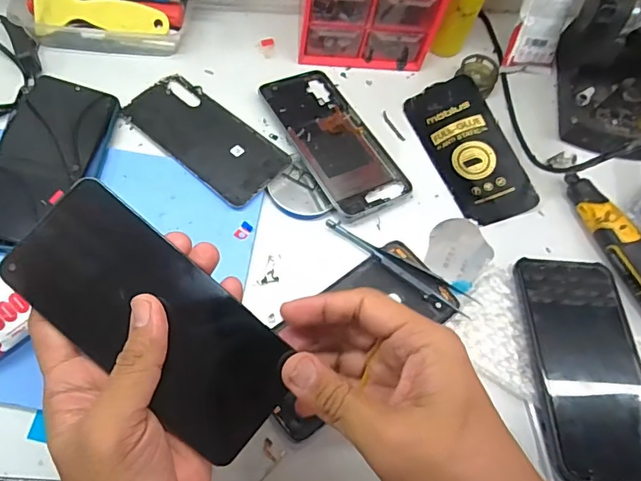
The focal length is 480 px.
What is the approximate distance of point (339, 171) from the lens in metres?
0.430

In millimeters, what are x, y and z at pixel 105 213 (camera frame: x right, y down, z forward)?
(-118, -15, 252)

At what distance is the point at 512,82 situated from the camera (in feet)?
1.699

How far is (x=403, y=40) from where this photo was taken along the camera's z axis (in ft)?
1.545

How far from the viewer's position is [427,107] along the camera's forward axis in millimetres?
479

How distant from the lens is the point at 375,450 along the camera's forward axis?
0.212m

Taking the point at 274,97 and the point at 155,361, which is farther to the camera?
the point at 274,97

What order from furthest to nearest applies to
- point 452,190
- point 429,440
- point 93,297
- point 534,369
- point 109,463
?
1. point 452,190
2. point 534,369
3. point 93,297
4. point 429,440
5. point 109,463

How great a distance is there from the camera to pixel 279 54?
491 mm

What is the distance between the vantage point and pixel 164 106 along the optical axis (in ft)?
1.440

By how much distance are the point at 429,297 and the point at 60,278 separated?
10.70 inches

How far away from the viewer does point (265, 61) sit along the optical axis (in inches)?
19.19

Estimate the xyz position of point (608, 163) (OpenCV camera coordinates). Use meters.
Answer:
(0.270, -0.072, 0.492)

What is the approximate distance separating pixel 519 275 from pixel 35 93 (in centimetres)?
44.0

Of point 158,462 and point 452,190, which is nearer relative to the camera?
point 158,462

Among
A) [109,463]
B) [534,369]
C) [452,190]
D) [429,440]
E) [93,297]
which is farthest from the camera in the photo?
[452,190]

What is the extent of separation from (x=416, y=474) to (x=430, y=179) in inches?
11.45

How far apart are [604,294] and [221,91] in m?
0.374

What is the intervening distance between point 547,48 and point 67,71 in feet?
1.539

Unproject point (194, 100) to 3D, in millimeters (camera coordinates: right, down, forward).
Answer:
(-121, -132, 449)

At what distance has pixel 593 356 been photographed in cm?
37.8

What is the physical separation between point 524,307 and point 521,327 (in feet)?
0.052

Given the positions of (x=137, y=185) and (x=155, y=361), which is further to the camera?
(x=137, y=185)
